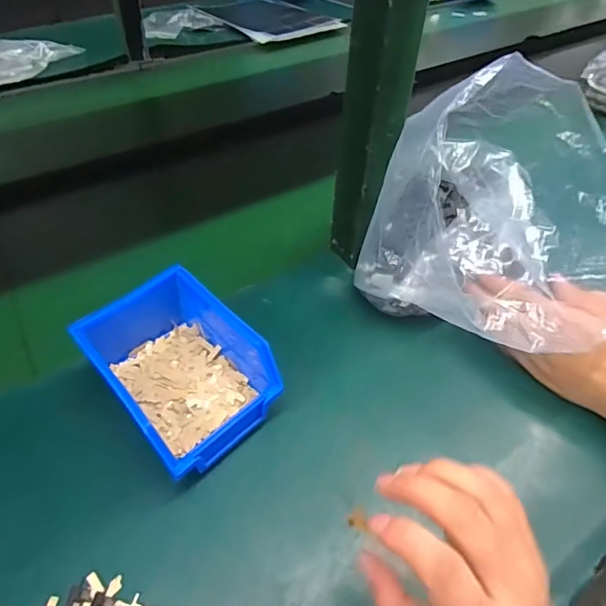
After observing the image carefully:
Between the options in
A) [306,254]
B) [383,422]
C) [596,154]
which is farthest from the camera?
[306,254]

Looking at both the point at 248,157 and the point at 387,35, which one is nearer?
the point at 387,35

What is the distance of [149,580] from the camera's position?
34.3cm

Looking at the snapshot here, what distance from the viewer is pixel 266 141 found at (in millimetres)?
756

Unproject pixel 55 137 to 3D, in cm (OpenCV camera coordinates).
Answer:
(-46.8, -31.5, 88.4)

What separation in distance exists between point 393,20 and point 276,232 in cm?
30.8

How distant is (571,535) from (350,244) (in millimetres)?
298

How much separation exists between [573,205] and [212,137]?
50.2cm

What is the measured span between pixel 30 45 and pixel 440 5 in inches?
39.84

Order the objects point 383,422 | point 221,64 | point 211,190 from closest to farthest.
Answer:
point 383,422
point 211,190
point 221,64

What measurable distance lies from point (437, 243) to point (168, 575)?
13.68 inches

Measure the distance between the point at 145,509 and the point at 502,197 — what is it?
405mm

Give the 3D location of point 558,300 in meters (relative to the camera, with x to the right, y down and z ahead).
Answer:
(0.211, -0.005, 0.417)

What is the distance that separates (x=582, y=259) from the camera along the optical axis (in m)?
0.391

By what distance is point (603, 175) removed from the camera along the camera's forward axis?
0.380 m

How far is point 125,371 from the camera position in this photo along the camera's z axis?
0.435 meters

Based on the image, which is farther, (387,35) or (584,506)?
(584,506)

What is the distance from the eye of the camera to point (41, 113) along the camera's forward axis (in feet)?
2.779

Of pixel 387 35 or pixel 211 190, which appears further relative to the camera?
pixel 211 190

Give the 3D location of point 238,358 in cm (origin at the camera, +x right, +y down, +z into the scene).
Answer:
(-5.7, 4.5, 43.3)

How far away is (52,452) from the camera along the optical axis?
1.239 feet

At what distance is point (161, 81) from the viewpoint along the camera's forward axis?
0.937 m

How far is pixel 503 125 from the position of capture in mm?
425
